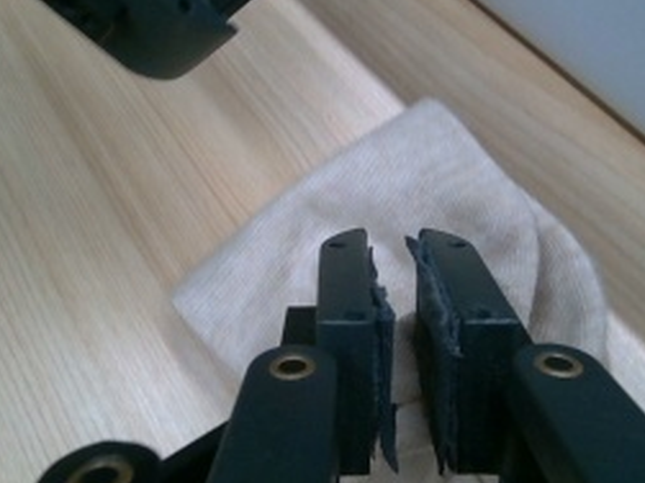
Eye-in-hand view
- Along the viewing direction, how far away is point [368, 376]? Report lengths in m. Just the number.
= 0.066
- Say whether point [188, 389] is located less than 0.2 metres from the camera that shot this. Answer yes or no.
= yes
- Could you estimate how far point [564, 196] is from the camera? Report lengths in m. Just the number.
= 0.157
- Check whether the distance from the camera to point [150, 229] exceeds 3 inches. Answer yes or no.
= yes
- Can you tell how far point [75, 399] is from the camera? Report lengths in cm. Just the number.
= 15.3
